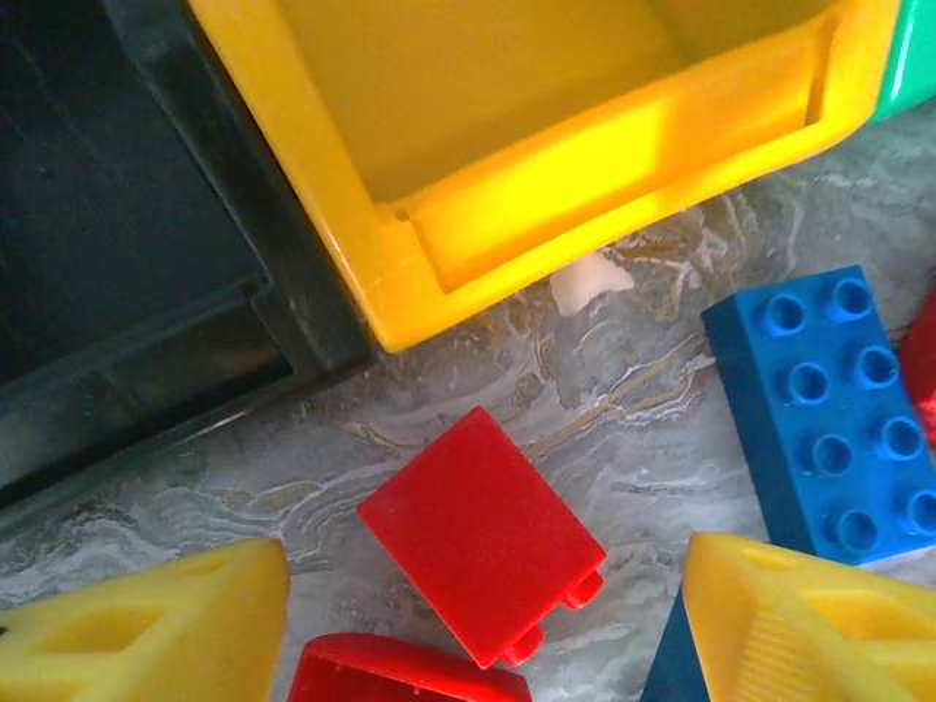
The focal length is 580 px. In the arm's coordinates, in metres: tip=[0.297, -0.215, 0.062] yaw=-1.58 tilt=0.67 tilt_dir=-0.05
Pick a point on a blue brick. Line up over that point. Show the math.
Blue brick: pixel (837, 457)
Going straight down, the gripper lands at: (480, 556)
Gap right in the picture ≈ 0.079 m
Gap up in the picture ≈ 0.019 m
Picture right, in the arm's axes = (cos(yaw), sin(yaw)) = (cos(-1.58), sin(-1.58)) = (-0.009, -1.000)
Picture up, in the arm's axes = (-sin(yaw), cos(yaw)) = (1.000, -0.009)
Move = gap right × picture right + gap up × picture up = 0.079 × (-0.009, -1.000) + 0.019 × (1.000, -0.009) = (0.018, -0.079) m
New position = tip + move = (0.297, -0.215) + (0.018, -0.079) = (0.315, -0.294) m
Distance to move = √(0.018² + (-0.079)²) = 0.081 m
Lined up before moving (within 0.02 m)? 0.081 ≥ 0.02, so no
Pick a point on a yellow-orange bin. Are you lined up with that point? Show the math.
Yellow-orange bin: pixel (465, 145)
Going straight down, the gripper lands at: (480, 556)
Gap right in the picture ≈ -0.003 m
Gap up in the picture ≈ 0.101 m
Picture right, in the arm's axes = (cos(yaw), sin(yaw)) = (cos(-1.58), sin(-1.58)) = (-0.009, -1.000)
Picture up, in the arm's axes = (-sin(yaw), cos(yaw)) = (1.000, -0.009)
Move = gap right × picture right + gap up × picture up = -0.003 × (-0.009, -1.000) + 0.101 × (1.000, -0.009) = (0.101, 0.002) m
New position = tip + move = (0.297, -0.215) + (0.101, 0.002) = (0.398, -0.213) m
Distance to move = √(0.101² + 0.002²) = 0.101 m
Lined up (within 0.02 m)? 0.101 ≥ 0.02, so no
